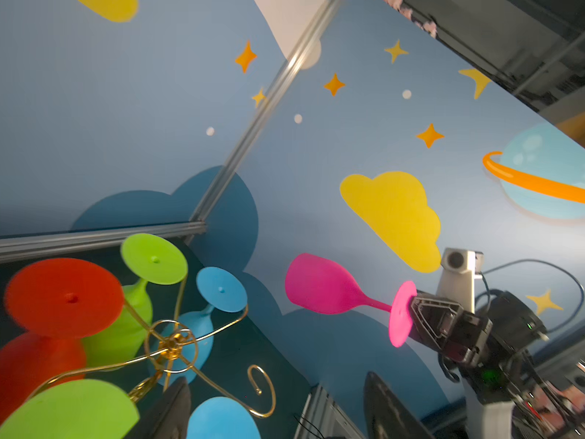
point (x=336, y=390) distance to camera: 825 mm
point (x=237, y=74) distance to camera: 652 mm
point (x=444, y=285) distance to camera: 373 mm
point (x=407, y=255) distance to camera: 734 mm
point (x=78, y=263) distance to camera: 208 mm
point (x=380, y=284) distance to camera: 761 mm
